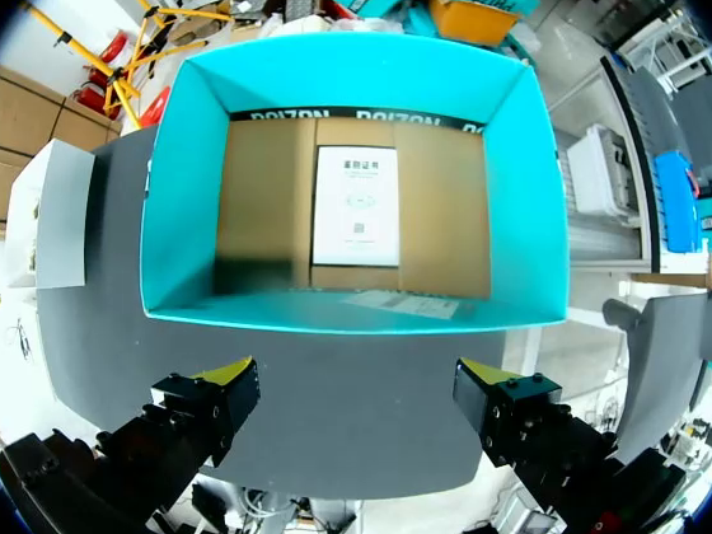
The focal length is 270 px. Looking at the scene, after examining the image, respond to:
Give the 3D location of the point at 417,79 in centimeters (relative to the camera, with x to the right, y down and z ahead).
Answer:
(7.2, -22.3, 25.7)

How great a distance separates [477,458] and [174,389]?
497mm

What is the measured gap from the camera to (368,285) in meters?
0.35

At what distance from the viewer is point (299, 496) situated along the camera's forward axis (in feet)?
1.14

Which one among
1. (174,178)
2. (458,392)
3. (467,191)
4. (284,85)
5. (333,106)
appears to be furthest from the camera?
(467,191)

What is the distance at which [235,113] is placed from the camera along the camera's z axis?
0.32 meters

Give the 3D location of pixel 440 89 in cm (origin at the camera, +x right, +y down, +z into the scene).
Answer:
(10.4, -22.0, 26.8)

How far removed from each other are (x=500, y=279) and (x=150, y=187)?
41.7 centimetres

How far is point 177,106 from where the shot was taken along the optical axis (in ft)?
0.68

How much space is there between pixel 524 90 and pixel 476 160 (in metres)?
0.14

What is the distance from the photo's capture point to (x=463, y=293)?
1.123 feet

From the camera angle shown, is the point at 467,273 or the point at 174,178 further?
the point at 467,273

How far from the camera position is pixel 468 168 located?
34.4 cm

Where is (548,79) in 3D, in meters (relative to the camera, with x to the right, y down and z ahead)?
(0.409, -0.404, 0.353)

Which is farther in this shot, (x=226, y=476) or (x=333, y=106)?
(x=226, y=476)

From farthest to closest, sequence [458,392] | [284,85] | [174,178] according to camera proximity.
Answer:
[284,85]
[174,178]
[458,392]

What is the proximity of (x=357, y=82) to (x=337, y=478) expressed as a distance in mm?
587

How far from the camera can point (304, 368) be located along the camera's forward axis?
34.9 centimetres

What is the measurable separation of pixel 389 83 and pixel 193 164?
25.6 cm

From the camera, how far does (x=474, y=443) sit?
351mm

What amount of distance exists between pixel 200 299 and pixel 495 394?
31.8cm

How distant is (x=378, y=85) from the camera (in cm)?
27.5
